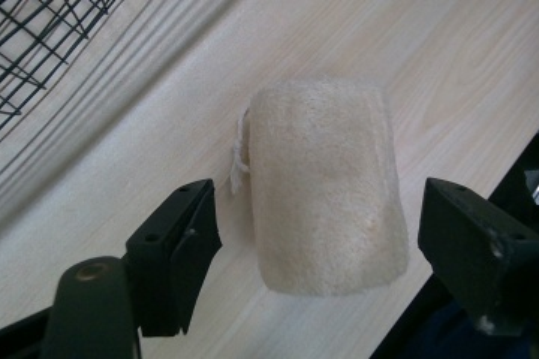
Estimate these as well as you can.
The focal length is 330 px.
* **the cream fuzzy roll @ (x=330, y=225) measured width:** 2.2 in
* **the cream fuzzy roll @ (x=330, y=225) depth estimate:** 4.5 in
